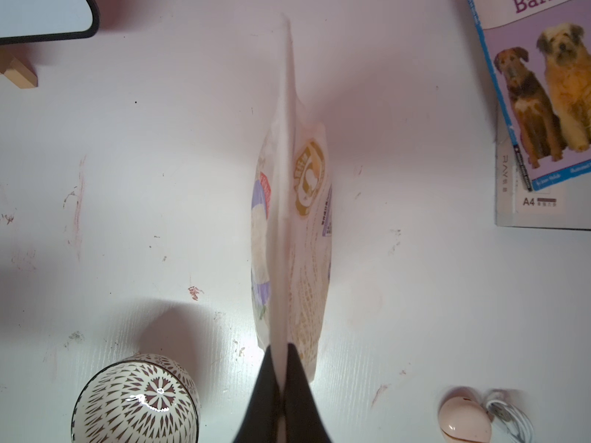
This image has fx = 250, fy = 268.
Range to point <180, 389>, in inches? 10.2 inches
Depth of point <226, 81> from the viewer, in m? 0.282 meters
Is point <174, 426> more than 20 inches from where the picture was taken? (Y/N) N
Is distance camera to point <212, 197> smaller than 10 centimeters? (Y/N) N
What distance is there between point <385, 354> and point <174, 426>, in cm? 23.7 centimeters
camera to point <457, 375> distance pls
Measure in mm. 295 millimeters
